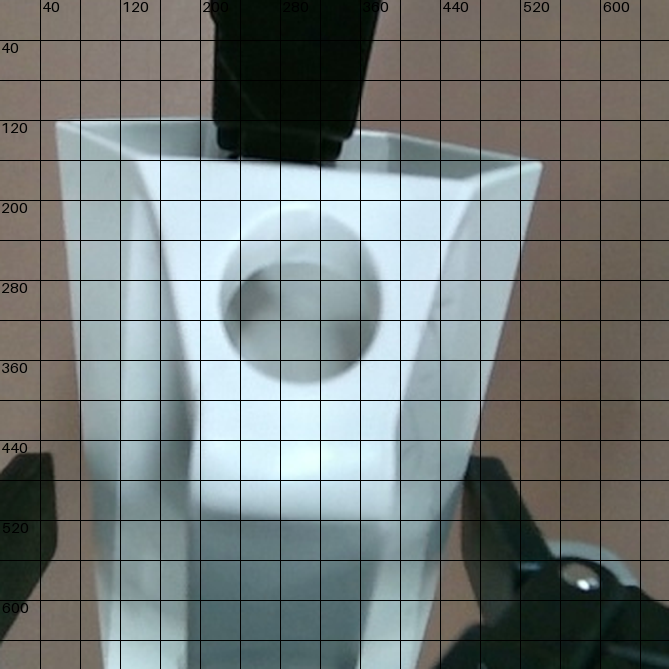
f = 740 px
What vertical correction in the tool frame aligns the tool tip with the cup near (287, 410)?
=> Should be 4.0 centimeters up.
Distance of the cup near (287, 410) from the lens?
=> Approximately 10.7 centimeters.
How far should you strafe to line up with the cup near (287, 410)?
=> For the cup near (287, 410): 0.8 centimeters to the right.
